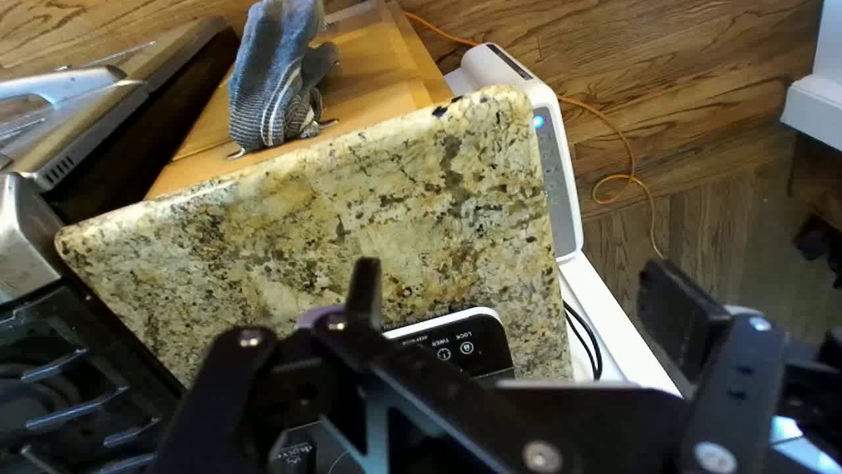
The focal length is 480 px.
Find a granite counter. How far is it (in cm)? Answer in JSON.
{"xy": [395, 217], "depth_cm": 44.5}
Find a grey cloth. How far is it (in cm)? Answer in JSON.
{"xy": [273, 86], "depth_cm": 55.5}
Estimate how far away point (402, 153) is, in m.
0.410
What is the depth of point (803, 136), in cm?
156.1
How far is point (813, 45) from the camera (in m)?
1.423
